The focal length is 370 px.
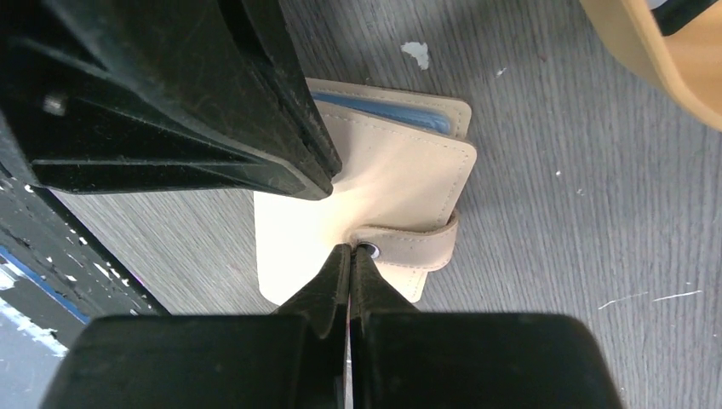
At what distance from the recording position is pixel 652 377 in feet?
0.63

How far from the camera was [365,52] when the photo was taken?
121 mm

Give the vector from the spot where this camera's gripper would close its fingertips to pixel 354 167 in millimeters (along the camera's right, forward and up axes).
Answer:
(2, -17, 33)

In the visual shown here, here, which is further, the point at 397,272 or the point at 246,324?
the point at 397,272

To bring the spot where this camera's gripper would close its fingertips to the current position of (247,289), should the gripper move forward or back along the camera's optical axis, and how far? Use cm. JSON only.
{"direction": "forward", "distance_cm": 5.4}

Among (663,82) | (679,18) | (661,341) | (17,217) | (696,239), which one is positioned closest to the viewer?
(663,82)

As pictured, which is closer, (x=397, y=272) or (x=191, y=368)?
(x=191, y=368)

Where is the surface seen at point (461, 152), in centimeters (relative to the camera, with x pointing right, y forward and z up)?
(3.5, 12.5, 1.9)

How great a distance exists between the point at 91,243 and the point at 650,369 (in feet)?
1.00

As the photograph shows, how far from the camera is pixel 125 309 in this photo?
237 millimetres

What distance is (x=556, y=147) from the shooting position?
5.08 inches

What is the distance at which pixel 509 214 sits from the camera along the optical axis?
14.8 cm

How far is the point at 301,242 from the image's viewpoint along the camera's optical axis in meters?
0.16

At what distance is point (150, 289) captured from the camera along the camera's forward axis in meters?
0.22

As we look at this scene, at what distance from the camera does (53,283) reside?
23.0 cm

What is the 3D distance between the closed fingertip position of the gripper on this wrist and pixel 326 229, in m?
0.01

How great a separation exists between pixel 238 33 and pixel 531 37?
0.09 m

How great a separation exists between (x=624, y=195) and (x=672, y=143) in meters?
0.02

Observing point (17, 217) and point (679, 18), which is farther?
point (17, 217)

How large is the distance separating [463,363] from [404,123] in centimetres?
10.4

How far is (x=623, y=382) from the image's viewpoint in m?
0.20

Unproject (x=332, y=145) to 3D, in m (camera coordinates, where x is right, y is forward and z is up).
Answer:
(-0.008, 0.116, 0.020)

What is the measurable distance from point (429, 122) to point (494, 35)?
0.03 meters

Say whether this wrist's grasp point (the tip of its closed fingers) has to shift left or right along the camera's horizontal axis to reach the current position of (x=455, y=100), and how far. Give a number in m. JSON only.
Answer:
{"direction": "right", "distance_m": 0.036}

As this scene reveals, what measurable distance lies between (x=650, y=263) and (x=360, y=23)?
14.9 cm

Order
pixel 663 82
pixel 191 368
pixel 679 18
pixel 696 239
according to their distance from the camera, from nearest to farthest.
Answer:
1. pixel 191 368
2. pixel 663 82
3. pixel 679 18
4. pixel 696 239

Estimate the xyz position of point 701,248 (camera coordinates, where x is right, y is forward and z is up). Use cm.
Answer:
(13.5, 14.2, -1.5)
